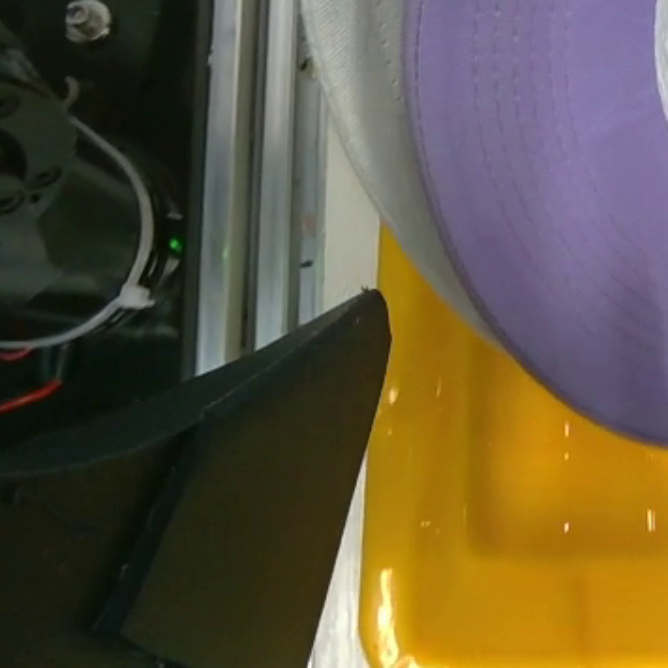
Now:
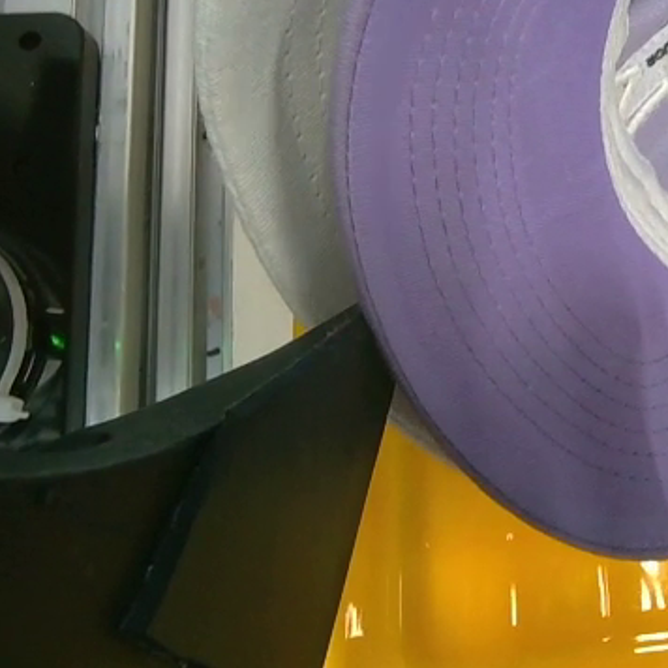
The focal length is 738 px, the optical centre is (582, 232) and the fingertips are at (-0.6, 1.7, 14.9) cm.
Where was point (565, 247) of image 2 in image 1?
[614, 160]
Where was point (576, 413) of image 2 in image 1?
[620, 317]
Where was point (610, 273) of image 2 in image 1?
[656, 190]
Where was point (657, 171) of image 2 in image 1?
out of view
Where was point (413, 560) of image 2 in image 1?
[478, 444]
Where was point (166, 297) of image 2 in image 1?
[266, 213]
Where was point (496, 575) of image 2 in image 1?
[555, 464]
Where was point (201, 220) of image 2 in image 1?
[298, 143]
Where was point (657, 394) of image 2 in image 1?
out of view
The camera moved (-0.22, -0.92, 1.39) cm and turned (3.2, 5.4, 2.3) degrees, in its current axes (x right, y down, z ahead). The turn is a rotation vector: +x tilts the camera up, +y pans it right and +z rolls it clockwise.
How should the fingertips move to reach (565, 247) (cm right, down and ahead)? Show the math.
Match in image 1: (614, 160)
Lens distortion: small
Without the rotation = (614, 160) rotated by (-3.2, -5.4, -2.3) degrees = (542, 202)
Parallax in y = 202 - 247 = -45 px
Pixels from centre = 202 - 232 = -30 px
Depth = (focal length * move down - pixels from centre * move ahead) / parallax = (738 * (-0.92) - (-30) * 1.39) / (-45) = (-678.96 - (-41.7)) / (-45) = -637.26 / (-45) = 14.2 cm
Right of the camera = (x - centre x) * depth / focal length = (565 - 582) * 14.2 / 738 = -0.3 cm
Down from the camera = (y - centre y) * depth / focal length = (247 - 232) * 14.2 / 738 = 0.3 cm
Offset = (right, down, depth) - fingertips = (-0.3, 0.3, 14.2) - (-0.6, 1.7, 14.9) = (0.3, -1.4, -0.7) cm
Between the fingers? maybe
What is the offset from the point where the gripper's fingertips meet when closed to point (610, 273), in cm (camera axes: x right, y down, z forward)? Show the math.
Match in image 1: (656, 190)
Lens distortion: small
Without the rotation = (656, 190) rotated by (-3.2, -5.4, -2.3) degrees = (585, 230)
Parallax in y = 230 - 273 = -43 px
Pixels from centre = 230 - 232 = -2 px
Depth = (focal length * move down - pixels from centre * move ahead) / parallax = (738 * (-0.92) - (-2) * 1.39) / (-43) = (-678.96 - (-2.78)) / (-43) = -676.18 / (-43) = 15.7 cm
Right of the camera = (x - centre x) * depth / focal length = (610 - 582) * 15.7 / 738 = 0.6 cm
Down from the camera = (y - centre y) * depth / focal length = (273 - 232) * 15.7 / 738 = 0.9 cm
Offset = (right, down, depth) - fingertips = (0.6, 0.9, 15.7) - (-0.6, 1.7, 14.9) = (1.2, -0.8, 0.8) cm
Between the fingers? maybe
